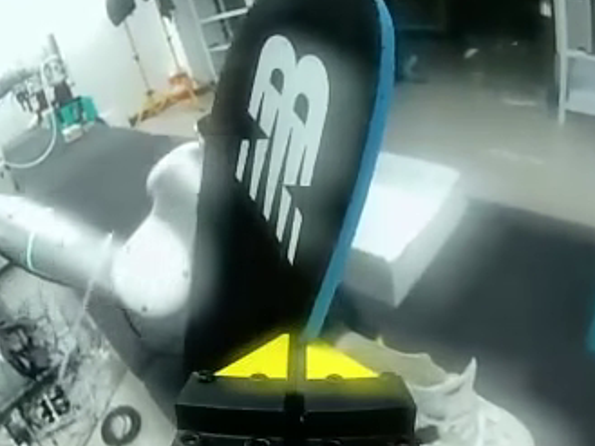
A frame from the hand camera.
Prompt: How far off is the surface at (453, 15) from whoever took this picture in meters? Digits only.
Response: 4.02

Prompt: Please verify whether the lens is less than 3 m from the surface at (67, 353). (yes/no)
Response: yes

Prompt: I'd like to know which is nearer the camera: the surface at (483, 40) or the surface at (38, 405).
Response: surface at (38, 405)

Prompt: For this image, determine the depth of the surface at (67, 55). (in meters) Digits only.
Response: 3.48

